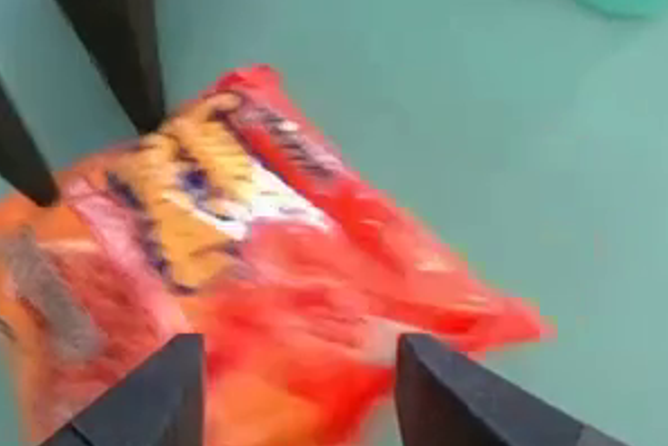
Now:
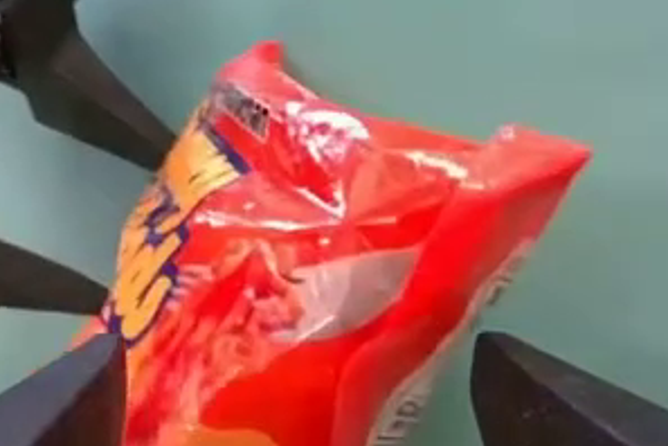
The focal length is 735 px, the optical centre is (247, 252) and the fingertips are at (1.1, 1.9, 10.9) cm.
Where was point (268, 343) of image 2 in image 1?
[335, 350]
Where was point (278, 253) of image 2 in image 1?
[350, 295]
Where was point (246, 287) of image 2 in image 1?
[320, 305]
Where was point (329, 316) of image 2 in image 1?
[386, 354]
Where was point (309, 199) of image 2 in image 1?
[375, 266]
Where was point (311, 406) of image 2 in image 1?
[356, 403]
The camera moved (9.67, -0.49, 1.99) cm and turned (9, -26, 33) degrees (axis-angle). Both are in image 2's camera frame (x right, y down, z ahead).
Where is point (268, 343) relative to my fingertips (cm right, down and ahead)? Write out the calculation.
Same point in image 1: (335, 350)
Lens distortion: small
With the camera's turn undone = (335, 350) rotated by (-9, 26, -33) degrees = (800, 308)
Disparity in x = 800 - 268 = 532 px
Pixels from centre = 800 - 247 = 553 px
Depth = (focal length · move right - pixels from centre · move ahead) / disparity = (735 · 9.67 - 553 · 1.99) / 532 = (7107.45 - 1100.47) / 532 = 6006.98 / 532 = 11.3 cm
Right of the camera = (x - centre x) · depth / focal length = (268 - 247) · 11.3 / 735 = 0.3 cm
Down from the camera = (y - centre y) · depth / focal length = (343 - 252) · 11.3 / 735 = 1.4 cm
From the fingertips = (right, down, depth) - fingertips = (0.3, 1.4, 11.3) - (1.1, 1.9, 10.9) = (-0.8, -0.5, 0.4) cm
Would closing now pinch that exact spot? maybe
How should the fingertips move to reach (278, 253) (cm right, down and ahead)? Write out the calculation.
Same point in image 1: (350, 295)
Lens distortion: small
With the camera's turn undone = (350, 295) rotated by (-9, 26, -33) degrees = (773, 242)
Disparity in x = 773 - 278 = 495 px
Pixels from centre = 773 - 247 = 526 px
Depth = (focal length · move right - pixels from centre · move ahead) / disparity = (735 · 9.67 - 526 · 1.99) / 495 = (7107.45 - 1046.74) / 495 = 6060.71 / 495 = 12.2 cm
Right of the camera = (x - centre x) · depth / focal length = (278 - 247) · 12.2 / 735 = 0.5 cm
Down from the camera = (y - centre y) · depth / focal length = (253 - 252) · 12.2 / 735 = 0.0 cm
From the fingertips = (right, down, depth) - fingertips = (0.5, 0.0, 12.2) - (1.1, 1.9, 10.9) = (-0.6, -1.9, 1.3) cm
Would closing now pinch that exact spot? no
